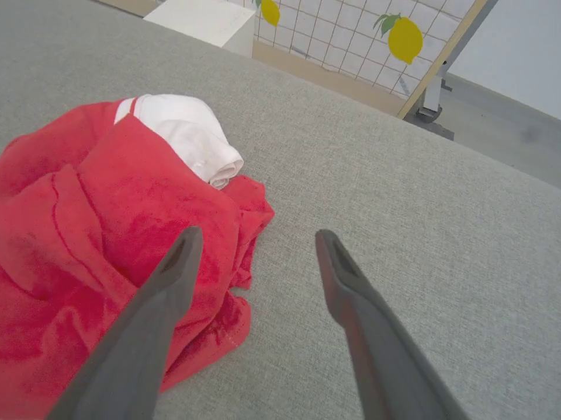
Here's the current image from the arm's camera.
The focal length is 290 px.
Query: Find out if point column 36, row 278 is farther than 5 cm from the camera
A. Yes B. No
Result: A
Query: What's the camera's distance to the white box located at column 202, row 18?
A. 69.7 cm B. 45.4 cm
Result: A
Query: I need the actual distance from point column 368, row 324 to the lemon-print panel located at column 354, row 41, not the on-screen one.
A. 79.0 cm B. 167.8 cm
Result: A
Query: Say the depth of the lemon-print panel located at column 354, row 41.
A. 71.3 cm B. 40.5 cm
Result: A
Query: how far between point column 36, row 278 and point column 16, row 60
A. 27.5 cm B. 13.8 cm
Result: A
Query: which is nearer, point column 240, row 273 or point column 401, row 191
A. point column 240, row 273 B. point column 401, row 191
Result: A
